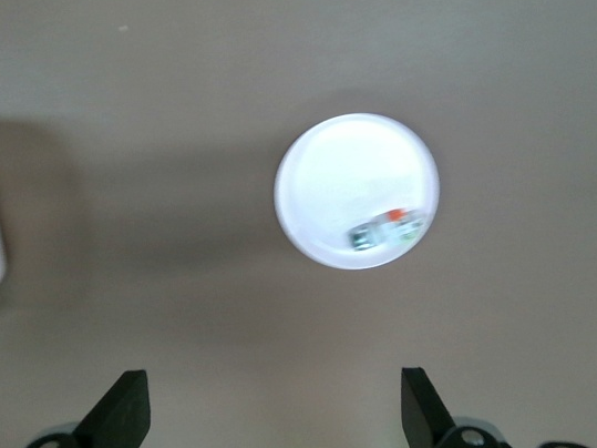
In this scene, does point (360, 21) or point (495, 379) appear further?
point (495, 379)

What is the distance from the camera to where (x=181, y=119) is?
501 mm

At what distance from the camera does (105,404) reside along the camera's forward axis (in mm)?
124

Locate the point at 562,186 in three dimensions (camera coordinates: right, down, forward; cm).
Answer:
(31.1, -4.4, 49.8)

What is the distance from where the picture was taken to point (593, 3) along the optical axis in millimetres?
441

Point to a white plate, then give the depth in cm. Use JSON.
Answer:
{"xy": [329, 174], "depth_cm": 50.6}

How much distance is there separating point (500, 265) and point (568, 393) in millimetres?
221

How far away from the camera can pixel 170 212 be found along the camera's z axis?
21.09 inches

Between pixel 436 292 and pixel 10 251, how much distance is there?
559mm

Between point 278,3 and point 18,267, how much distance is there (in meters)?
0.473

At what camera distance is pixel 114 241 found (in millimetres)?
552

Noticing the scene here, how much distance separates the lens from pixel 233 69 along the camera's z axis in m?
0.481

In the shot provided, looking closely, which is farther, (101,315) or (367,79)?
(101,315)

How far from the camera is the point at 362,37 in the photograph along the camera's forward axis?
1.520 feet

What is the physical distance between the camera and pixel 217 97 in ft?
1.612

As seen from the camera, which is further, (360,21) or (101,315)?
(101,315)

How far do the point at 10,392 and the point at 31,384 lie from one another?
3.8 cm

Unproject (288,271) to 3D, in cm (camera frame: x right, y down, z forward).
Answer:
(-1.3, 6.0, 55.0)
